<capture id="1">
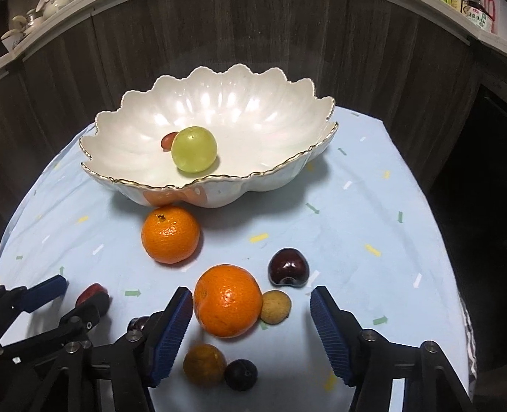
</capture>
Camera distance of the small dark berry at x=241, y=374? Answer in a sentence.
From where the picture was taken, the small dark berry at x=241, y=374 is about 107 mm away.
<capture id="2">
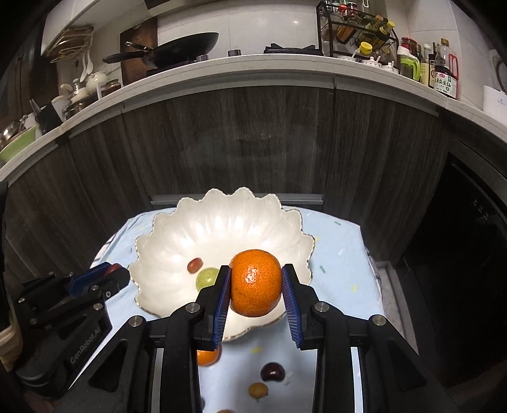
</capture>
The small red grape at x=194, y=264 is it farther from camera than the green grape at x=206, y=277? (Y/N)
Y
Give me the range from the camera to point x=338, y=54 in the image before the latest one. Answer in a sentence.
The range from the camera to point x=338, y=54 in the image before the latest one is 409 mm.
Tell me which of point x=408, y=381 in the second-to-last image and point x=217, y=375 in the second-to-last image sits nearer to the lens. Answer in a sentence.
From the camera's viewpoint, the closer of point x=408, y=381 in the second-to-last image and point x=217, y=375 in the second-to-last image is point x=408, y=381 in the second-to-last image.
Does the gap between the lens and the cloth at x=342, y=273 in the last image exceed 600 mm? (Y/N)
N
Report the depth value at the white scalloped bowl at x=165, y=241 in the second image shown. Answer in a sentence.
The range from the camera to the white scalloped bowl at x=165, y=241 in the second image shown is 334 mm.
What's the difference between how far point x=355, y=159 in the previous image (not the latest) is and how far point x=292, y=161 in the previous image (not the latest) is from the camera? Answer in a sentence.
The range offset of point x=355, y=159 in the previous image (not the latest) beyond point x=292, y=161 in the previous image (not the latest) is 104 mm.
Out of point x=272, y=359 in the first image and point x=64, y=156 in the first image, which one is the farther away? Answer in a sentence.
Checking point x=272, y=359 in the first image against point x=64, y=156 in the first image, the farther from the camera turns out to be point x=64, y=156 in the first image.
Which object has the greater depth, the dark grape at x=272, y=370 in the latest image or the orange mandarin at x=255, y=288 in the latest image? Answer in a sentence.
Given the dark grape at x=272, y=370 in the latest image and the orange mandarin at x=255, y=288 in the latest image, the farther one from the lens is the dark grape.
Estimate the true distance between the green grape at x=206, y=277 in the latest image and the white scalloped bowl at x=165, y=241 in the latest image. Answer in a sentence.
In the real scene, the green grape at x=206, y=277 in the latest image and the white scalloped bowl at x=165, y=241 in the latest image are separated by 131 mm, point to point.
